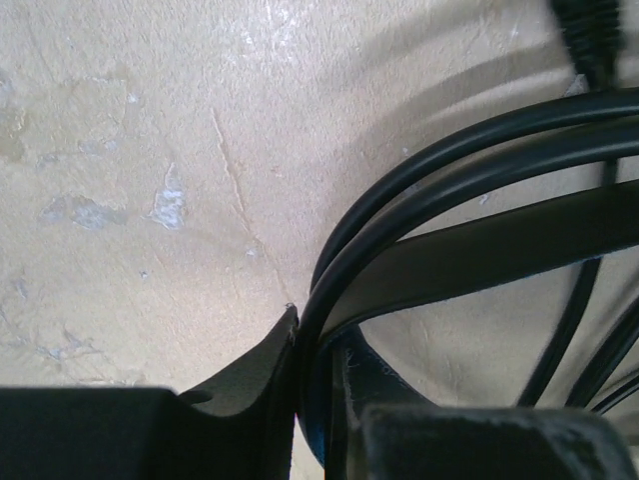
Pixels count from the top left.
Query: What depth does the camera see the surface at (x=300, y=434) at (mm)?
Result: 231 mm or so.
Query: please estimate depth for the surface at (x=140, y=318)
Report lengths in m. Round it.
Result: 0.20 m, roughly.
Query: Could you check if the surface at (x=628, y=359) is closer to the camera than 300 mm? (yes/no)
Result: Yes.
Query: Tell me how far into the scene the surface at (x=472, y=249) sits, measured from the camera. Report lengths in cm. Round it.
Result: Approximately 10 cm.
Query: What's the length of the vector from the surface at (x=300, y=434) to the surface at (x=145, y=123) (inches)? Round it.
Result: Best guess: 7 in.
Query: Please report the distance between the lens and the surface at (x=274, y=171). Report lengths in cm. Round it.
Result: Around 14 cm.
